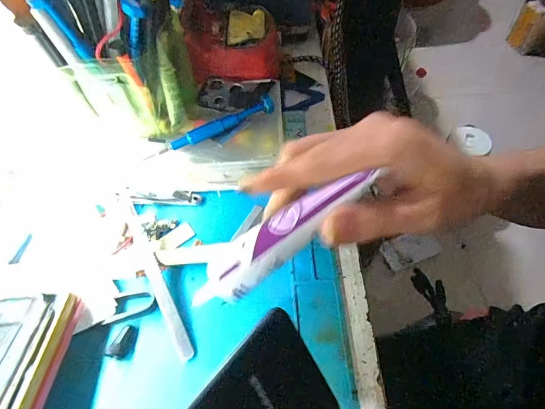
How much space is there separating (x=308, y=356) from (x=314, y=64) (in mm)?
312

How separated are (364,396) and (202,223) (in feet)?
0.551

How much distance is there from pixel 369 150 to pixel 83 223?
22.5cm

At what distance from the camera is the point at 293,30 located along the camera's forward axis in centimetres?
39.8

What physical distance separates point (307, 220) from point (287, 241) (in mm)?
16

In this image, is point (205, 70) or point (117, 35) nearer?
point (117, 35)

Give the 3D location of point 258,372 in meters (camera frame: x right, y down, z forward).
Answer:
(-0.007, 0.078, 0.165)

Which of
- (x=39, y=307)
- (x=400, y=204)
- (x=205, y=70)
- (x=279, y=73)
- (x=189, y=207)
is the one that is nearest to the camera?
(x=400, y=204)

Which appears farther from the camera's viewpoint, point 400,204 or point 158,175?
point 158,175

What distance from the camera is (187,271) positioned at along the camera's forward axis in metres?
0.260

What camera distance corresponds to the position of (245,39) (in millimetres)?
340

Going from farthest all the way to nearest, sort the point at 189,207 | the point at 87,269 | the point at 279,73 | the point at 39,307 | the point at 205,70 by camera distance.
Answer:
the point at 279,73
the point at 205,70
the point at 189,207
the point at 87,269
the point at 39,307

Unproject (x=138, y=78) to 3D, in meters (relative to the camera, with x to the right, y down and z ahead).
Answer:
(-0.096, -0.090, 0.257)

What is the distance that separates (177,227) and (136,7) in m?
0.152

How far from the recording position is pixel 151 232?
0.282 metres

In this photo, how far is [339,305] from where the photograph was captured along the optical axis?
241mm

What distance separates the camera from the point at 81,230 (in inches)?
11.07

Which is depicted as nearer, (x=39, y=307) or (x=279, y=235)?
(x=279, y=235)

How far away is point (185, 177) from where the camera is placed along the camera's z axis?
30.7 cm

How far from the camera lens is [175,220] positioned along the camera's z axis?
0.945 ft

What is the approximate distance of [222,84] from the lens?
0.331 m

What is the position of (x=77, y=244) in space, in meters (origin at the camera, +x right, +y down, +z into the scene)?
(-0.149, 0.030, 0.275)

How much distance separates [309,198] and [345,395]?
0.120 metres
